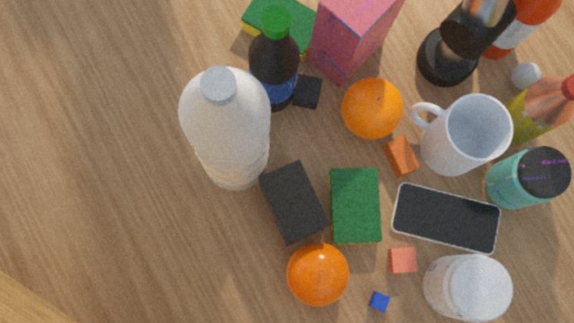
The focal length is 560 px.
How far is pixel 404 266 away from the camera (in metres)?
0.723

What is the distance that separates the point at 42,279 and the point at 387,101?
49.9cm

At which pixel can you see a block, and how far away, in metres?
[402, 260], 0.724 metres

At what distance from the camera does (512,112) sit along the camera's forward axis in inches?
28.19

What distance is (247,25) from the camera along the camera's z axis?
0.772 m

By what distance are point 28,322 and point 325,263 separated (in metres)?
0.335

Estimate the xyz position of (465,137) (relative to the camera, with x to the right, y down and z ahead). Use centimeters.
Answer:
(25.3, -3.4, 78.0)

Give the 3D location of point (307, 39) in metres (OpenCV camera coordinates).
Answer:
(0.028, -0.166, 0.764)

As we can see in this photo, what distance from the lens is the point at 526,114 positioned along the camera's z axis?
684mm

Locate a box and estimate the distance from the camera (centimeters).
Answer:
(356,19), 62.2 centimeters

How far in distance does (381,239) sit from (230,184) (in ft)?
0.687

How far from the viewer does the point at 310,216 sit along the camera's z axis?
67.2 centimetres

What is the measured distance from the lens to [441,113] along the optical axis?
0.689 m

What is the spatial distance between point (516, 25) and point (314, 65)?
0.271m

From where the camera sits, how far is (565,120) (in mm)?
659

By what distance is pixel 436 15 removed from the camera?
0.818 m

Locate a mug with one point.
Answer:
[467,130]
